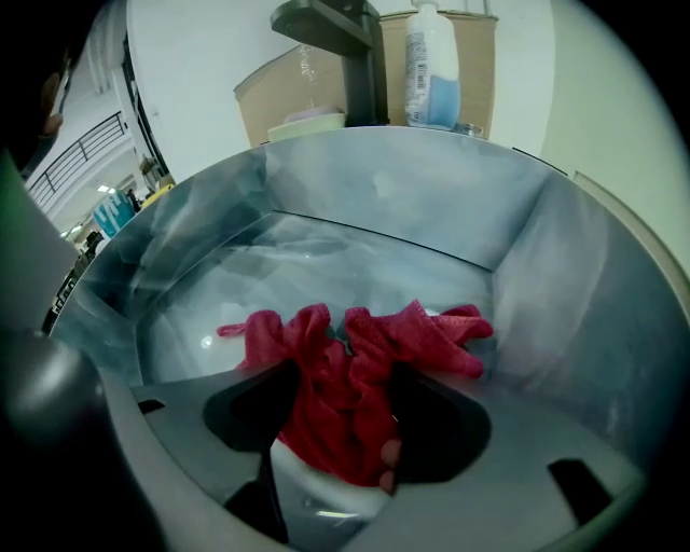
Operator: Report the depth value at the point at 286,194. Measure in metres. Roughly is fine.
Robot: 0.26
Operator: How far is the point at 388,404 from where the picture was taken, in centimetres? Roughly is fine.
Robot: 8
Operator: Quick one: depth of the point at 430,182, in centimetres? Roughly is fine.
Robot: 14
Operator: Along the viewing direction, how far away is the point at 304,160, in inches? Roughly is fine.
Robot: 7
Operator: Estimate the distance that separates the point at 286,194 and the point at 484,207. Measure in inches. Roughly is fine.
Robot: 11
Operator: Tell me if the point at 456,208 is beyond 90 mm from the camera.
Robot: Yes
